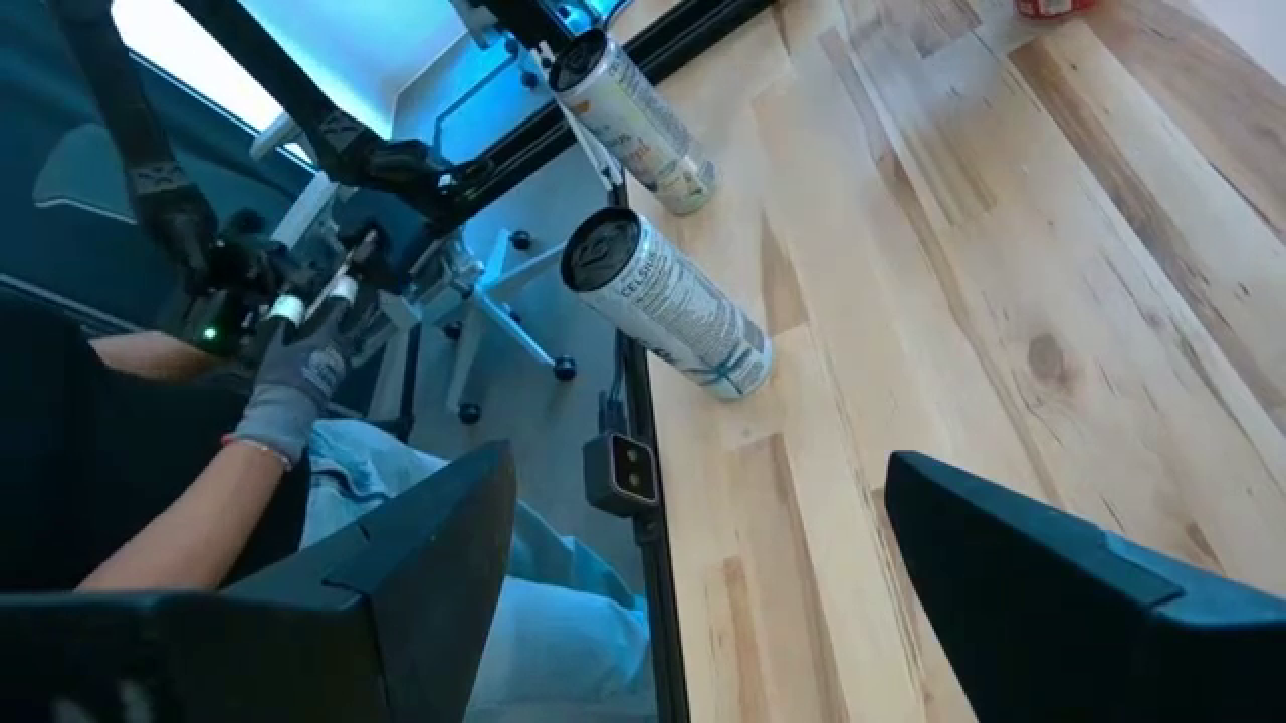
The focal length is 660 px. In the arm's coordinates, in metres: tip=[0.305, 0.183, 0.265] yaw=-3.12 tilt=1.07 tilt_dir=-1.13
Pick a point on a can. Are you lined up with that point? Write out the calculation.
Can: at (631, 274)
Where the gripper would land if it went straight down: (1046, 666)
Offset right in the picture ≈ -0.116 m
Offset up in the picture ≈ 0.183 m
Picture right, in the arm's axes = (cos(yaw), sin(yaw)) = (cos(-3.12), sin(-3.12)) = (-1.000, -0.022)
Picture up, in the arm's axes = (-sin(yaw), cos(yaw)) = (0.022, -1.000)
Move = offset right * picture right + offset up * picture up = -0.116 * (-1.000, -0.022) + 0.183 * (0.022, -1.000) = (0.120, -0.180) m
New position = tip + move = (0.305, 0.183) + (0.120, -0.180) = (0.425, 0.003) m
Length of the move = sqrt(0.120^2 + (-0.180)^2) = 0.216 m
Lined up (within 0.02 m)? 0.216 >= 0.02, so no
